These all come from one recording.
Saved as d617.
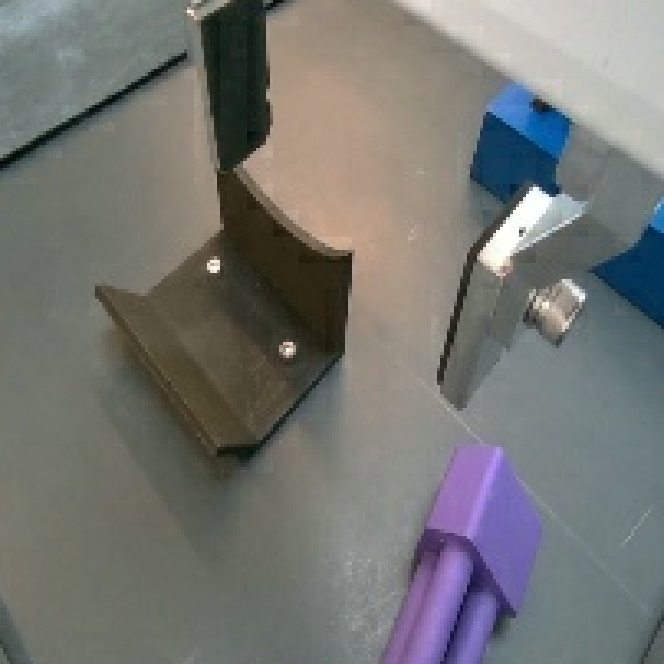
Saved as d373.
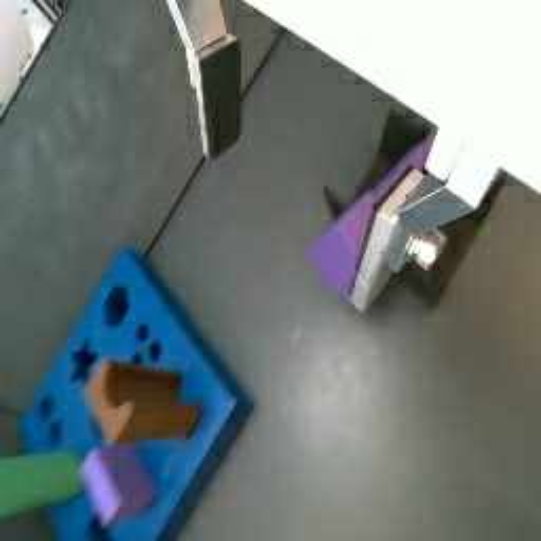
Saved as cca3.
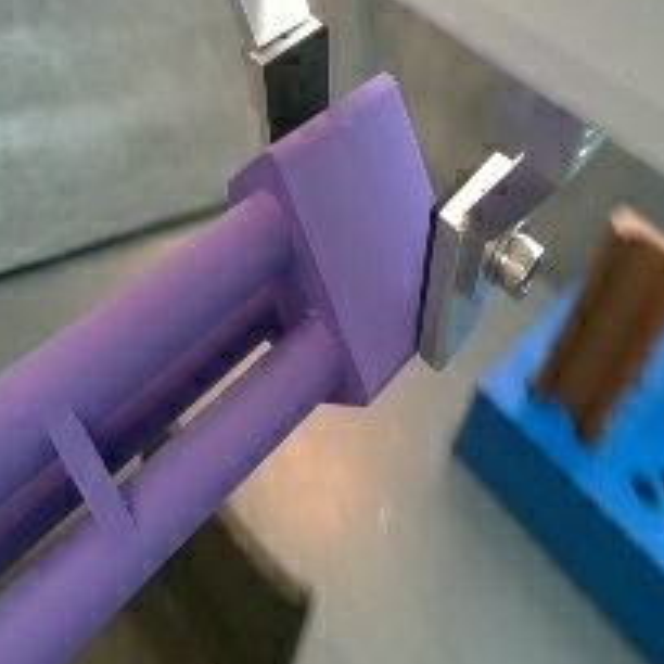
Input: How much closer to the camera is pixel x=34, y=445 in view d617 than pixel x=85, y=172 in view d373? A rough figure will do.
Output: 5 in
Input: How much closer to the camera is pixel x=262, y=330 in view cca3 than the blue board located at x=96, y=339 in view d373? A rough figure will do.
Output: 11 in
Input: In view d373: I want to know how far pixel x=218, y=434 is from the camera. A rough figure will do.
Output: approx. 13 in
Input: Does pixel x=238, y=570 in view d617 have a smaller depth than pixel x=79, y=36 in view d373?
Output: yes
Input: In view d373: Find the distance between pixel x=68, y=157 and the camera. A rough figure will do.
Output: approx. 17 in
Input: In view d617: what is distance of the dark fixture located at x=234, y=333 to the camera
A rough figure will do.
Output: approx. 13 in
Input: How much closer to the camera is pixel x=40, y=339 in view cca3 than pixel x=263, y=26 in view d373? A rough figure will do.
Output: 5 in
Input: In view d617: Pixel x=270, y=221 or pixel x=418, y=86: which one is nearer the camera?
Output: pixel x=270, y=221
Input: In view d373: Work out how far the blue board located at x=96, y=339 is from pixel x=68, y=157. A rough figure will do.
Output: approx. 7 in
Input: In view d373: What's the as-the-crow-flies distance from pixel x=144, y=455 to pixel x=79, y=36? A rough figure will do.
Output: approx. 15 in
